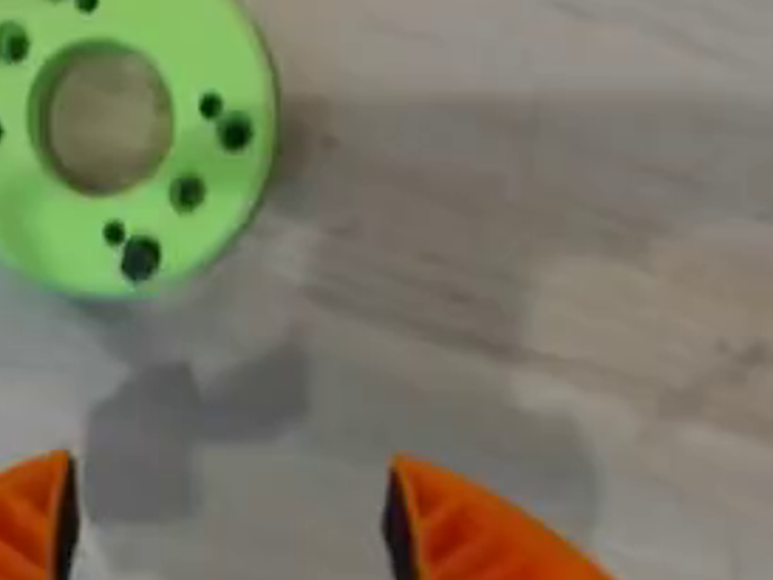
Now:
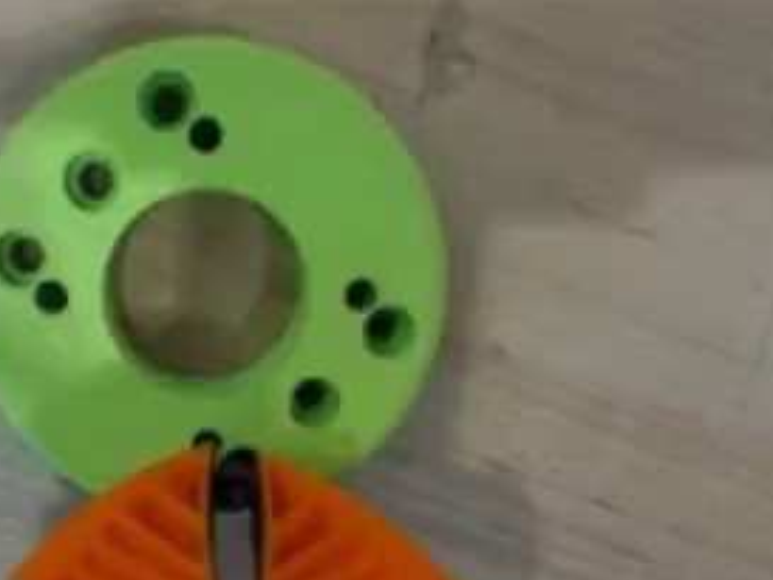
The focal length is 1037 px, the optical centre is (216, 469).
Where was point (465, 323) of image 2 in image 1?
[303, 122]
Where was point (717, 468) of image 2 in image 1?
[517, 222]
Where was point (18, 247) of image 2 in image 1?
out of view
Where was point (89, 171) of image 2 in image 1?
[11, 33]
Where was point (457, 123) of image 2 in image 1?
out of view
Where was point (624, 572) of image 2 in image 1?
[456, 314]
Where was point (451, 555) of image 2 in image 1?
[318, 311]
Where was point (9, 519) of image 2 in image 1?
out of view
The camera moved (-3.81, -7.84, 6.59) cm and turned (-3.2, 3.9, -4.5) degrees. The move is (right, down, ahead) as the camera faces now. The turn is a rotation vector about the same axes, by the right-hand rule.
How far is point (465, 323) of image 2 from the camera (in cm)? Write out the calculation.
Match in image 1: (303, 122)
Lens distortion: small
Without the rotation = (303, 122) rotated by (3.2, -3.9, 4.5) degrees = (263, 63)
Disparity in y = 63 - 323 = -260 px
Pixels from centre = 63 - 469 = -406 px
Depth = (focal length * move down - pixels from centre * move ahead) / disparity = (1037 * (-7.84) - (-406) * 6.59) / (-260) = (-8130.08 - (-2675.54)) / (-260) = -5454.54 / (-260) = 21.0 cm
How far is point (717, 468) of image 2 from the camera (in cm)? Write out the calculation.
Match in image 1: (517, 222)
Lens distortion: small
Without the rotation = (517, 222) rotated by (3.2, -3.9, 4.5) degrees = (466, 187)
Disparity in y = 187 - 468 = -281 px
Pixels from centre = 187 - 469 = -282 px
Depth = (focal length * move down - pixels from centre * move ahead) / disparity = (1037 * (-7.84) - (-282) * 6.59) / (-281) = (-8130.08 - (-1858.38)) / (-281) = -6271.7 / (-281) = 22.3 cm
